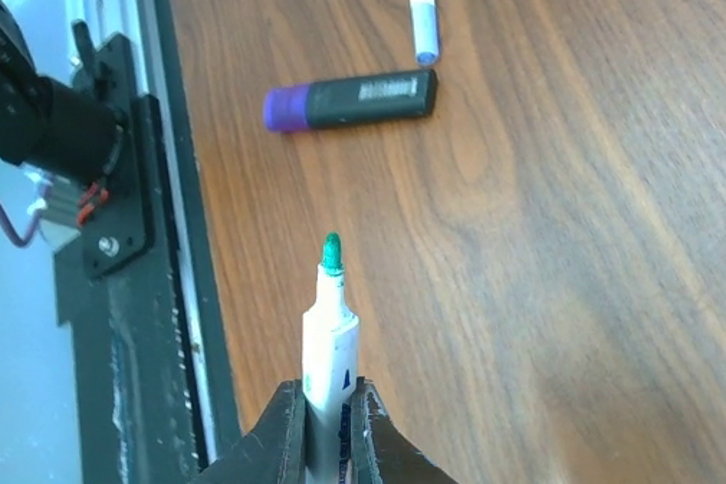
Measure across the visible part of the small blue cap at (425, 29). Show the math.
Actual size ≈ 3.5 cm
Opposite edges: (423, 3), (428, 66)
Size in pixels = √((428 − 423)² + (66 − 3)²) = 63 px
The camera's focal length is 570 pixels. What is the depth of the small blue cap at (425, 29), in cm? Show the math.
Depth = focal length × actual size ÷ size in pixels = 570 × 3.5 ÷ 63 = 31.7 cm
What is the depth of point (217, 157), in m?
0.377
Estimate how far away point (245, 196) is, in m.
0.357
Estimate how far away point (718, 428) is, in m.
0.202
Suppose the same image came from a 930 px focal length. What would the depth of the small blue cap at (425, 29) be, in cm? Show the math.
Depth = focal length × actual size ÷ size in pixels = 930 × 3.5 ÷ 63 = 51.7 cm
